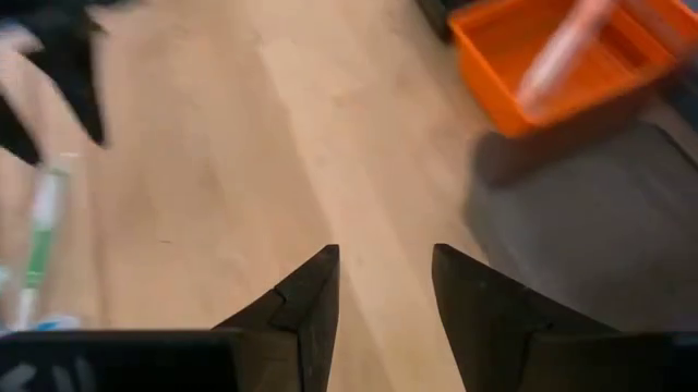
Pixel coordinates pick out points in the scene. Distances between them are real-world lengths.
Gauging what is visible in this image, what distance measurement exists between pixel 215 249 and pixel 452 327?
0.791ft

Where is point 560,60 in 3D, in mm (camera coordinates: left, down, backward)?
(-170, -111, -283)

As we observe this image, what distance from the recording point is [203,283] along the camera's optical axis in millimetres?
278

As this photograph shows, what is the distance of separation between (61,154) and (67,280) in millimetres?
133

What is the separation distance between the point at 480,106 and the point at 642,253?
164 mm

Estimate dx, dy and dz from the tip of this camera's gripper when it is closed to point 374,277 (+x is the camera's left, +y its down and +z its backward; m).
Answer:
(-0.007, 0.042, -0.156)

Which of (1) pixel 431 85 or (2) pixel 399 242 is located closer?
(2) pixel 399 242

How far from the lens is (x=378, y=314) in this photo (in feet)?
0.835

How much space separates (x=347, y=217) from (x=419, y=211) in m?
0.058

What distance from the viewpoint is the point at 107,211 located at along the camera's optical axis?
1.030 feet

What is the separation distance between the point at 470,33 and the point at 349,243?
0.649 ft

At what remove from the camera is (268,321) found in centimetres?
6.0

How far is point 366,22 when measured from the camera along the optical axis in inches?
14.29

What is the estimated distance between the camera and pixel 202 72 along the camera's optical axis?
1.194 feet

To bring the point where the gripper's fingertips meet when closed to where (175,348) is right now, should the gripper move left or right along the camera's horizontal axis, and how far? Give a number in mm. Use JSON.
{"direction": "left", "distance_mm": 28}

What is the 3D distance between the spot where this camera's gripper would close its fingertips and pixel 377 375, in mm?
167

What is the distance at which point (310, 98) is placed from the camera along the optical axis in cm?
33.4

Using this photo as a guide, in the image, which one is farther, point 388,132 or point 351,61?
point 351,61

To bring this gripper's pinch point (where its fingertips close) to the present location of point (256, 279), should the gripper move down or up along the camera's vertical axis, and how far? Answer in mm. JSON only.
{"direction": "down", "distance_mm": 46}

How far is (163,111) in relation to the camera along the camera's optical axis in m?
0.350

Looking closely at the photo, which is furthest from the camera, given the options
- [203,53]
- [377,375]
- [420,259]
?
[203,53]

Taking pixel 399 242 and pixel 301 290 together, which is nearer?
pixel 301 290

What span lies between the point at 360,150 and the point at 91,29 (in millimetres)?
201

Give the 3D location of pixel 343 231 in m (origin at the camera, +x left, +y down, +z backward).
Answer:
(0.006, 0.027, -0.281)

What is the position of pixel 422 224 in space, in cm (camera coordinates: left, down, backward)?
(-5.6, 2.2, -27.5)

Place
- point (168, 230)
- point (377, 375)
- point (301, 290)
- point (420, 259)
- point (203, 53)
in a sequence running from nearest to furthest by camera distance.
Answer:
point (301, 290)
point (377, 375)
point (420, 259)
point (168, 230)
point (203, 53)

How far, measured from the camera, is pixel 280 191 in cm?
30.1
